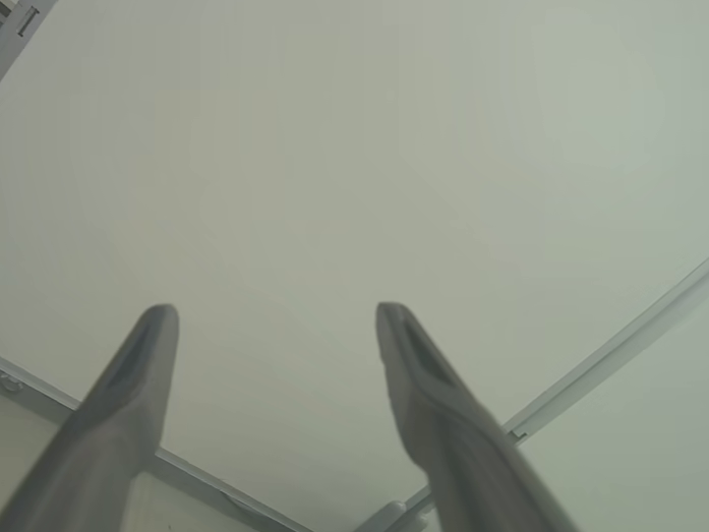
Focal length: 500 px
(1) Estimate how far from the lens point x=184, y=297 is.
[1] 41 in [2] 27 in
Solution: 2
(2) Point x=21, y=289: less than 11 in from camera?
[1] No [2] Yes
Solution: 1
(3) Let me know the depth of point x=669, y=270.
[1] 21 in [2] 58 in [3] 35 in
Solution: 3
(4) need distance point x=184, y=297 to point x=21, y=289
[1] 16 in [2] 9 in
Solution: 2
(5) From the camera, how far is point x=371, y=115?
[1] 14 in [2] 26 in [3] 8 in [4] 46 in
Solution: 2
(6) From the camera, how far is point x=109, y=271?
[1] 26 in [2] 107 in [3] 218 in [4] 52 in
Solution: 1
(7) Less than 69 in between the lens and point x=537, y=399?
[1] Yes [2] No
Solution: 1
